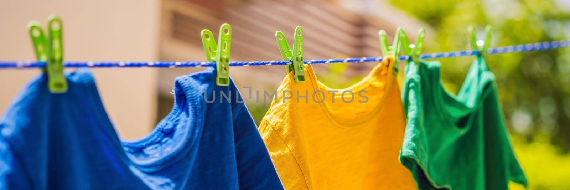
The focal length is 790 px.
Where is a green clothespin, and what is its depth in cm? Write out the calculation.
Position in the image: (50, 52)
Opposite edges: (50, 15), (58, 93)
Size in the image = √((58 − 50)² + (93 − 15)²) = 78 px
Real size ≈ 7.3 cm
Distance = focal length × real size / size in the image = 790 × 7.3 / 78 = 73.9 cm
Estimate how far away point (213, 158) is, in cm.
87.2
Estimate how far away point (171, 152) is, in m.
0.843
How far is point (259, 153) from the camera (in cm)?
90.6
